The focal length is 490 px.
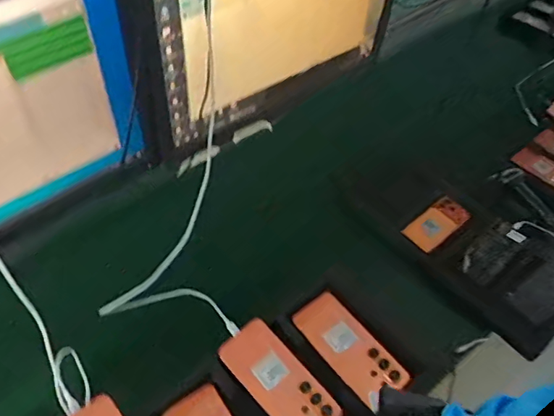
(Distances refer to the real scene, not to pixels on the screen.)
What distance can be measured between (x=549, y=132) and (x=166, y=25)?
892 mm

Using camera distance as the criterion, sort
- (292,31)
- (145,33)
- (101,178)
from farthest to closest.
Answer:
(292,31)
(101,178)
(145,33)

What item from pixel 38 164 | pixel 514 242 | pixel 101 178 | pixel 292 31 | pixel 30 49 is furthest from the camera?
pixel 514 242

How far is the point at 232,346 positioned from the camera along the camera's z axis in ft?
2.142

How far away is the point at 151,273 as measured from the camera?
687mm

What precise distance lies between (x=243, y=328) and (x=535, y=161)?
2.445ft

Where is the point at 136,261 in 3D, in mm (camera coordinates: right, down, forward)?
(-196, 74, 678)

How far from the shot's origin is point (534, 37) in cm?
133.0

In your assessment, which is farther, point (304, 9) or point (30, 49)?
point (304, 9)

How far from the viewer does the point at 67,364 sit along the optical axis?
678 millimetres

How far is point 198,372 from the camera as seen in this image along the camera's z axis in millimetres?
651

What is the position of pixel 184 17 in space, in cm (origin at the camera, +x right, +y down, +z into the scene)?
(-9.0, -18.5, 47.3)

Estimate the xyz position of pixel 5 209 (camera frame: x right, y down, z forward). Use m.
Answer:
(-0.292, 0.001, 0.522)

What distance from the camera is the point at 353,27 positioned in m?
0.670

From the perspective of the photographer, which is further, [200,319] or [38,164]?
[200,319]

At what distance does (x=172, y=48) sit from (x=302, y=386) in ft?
1.457

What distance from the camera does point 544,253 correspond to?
92.5cm

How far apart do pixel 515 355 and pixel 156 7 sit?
0.806 m

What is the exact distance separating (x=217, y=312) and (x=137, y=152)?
0.258 meters

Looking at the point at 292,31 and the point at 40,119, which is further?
the point at 292,31

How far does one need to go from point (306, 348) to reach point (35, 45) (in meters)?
0.494

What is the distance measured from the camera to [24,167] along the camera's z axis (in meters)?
0.497

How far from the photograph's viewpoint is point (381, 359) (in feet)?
2.163
